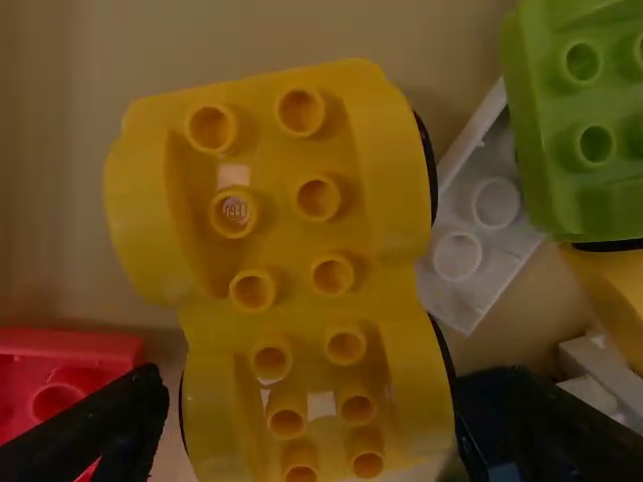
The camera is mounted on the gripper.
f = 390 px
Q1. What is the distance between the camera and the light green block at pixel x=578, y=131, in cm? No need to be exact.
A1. 7cm

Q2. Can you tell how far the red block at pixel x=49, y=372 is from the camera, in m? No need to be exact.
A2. 0.09m

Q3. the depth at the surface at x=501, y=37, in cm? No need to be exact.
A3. 8cm

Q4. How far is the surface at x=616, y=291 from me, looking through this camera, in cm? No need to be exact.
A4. 11cm

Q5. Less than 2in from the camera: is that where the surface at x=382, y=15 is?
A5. no

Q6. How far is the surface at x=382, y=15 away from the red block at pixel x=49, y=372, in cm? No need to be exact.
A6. 11cm

